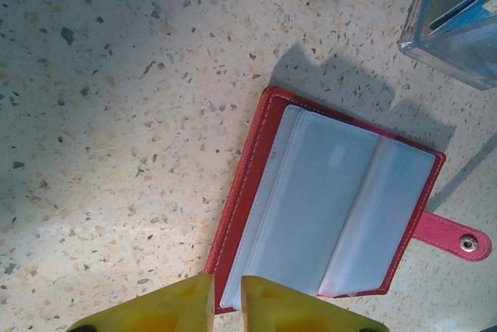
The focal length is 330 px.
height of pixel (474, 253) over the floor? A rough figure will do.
about 37 millimeters

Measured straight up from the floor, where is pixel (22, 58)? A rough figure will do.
about 0 millimeters

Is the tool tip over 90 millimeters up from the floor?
no

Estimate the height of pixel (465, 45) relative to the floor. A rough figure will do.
about 18 millimeters

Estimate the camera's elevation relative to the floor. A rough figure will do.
about 108 millimeters

